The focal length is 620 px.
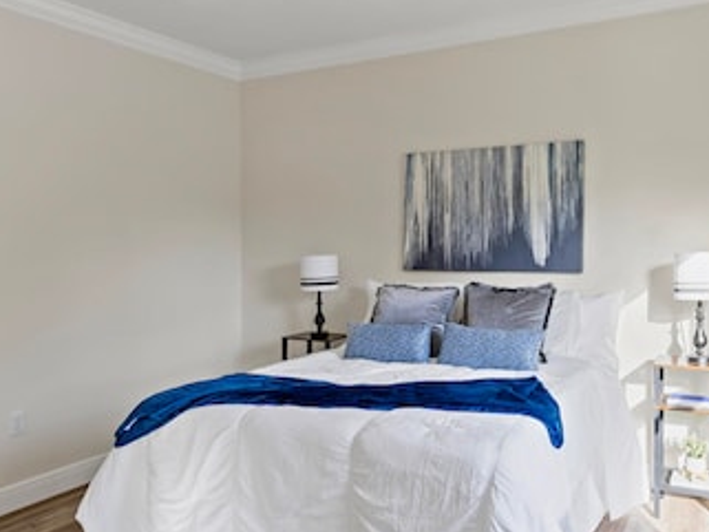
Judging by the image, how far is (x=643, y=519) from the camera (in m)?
2.89

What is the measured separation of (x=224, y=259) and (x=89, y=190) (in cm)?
113

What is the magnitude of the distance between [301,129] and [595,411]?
3.02 metres

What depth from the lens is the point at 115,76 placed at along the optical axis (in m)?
4.23

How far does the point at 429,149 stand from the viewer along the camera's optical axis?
4.12 metres

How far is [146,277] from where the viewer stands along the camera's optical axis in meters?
4.41

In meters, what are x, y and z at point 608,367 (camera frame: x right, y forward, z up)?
(1.35, 3.11, -0.54)

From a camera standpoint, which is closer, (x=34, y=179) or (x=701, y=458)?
(x=701, y=458)

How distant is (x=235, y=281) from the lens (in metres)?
5.05

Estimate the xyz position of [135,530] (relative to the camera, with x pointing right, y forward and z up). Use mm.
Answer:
(-846, 2657, -1065)

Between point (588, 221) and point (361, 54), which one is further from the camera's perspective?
point (361, 54)

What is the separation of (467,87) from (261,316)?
7.63ft

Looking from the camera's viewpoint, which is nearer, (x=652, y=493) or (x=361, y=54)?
(x=652, y=493)

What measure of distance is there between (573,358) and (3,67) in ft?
11.1

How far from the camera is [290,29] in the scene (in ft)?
13.7

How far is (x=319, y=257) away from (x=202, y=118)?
1425 millimetres

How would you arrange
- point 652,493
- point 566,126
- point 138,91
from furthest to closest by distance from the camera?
point 138,91 → point 566,126 → point 652,493

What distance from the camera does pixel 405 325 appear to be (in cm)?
348

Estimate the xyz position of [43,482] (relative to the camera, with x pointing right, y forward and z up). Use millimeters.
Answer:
(-1697, 3818, -1220)

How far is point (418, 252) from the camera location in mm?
4140

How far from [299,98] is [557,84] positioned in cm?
198

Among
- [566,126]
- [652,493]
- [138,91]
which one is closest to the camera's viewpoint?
[652,493]

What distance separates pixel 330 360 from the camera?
11.4ft
